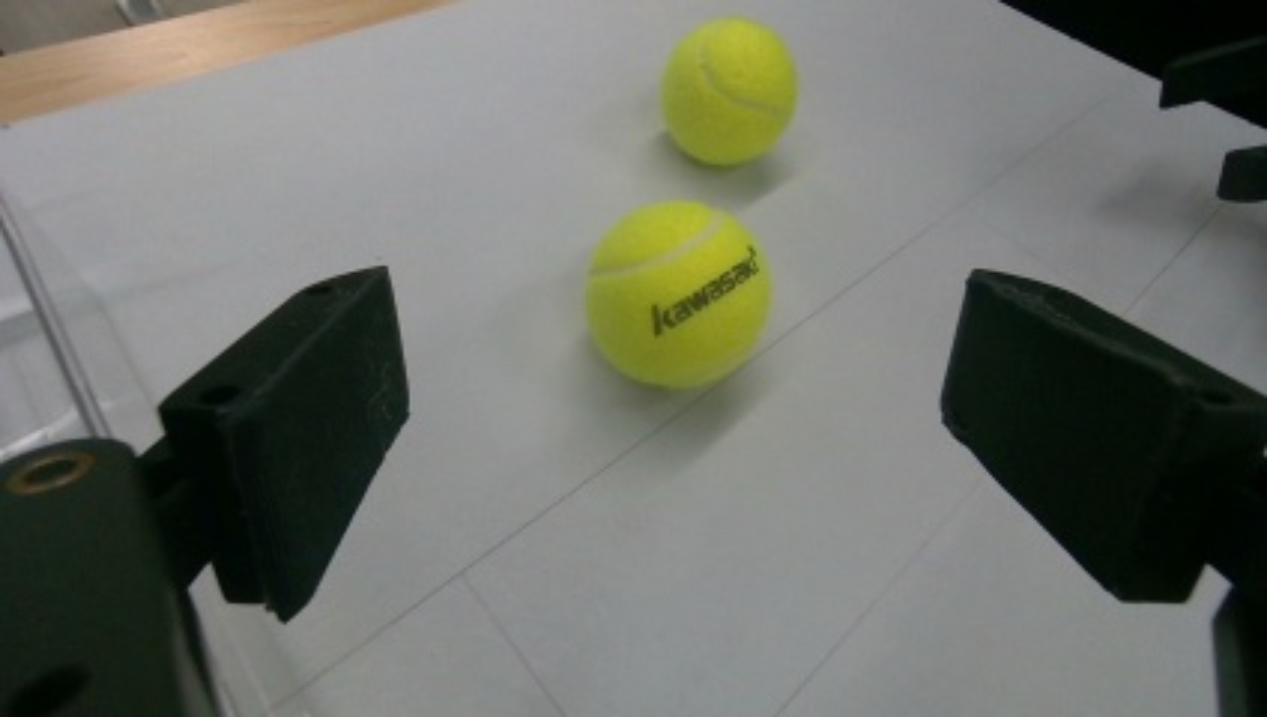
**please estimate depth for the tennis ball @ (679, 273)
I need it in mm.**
205 mm

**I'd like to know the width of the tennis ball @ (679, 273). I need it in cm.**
6.1 cm

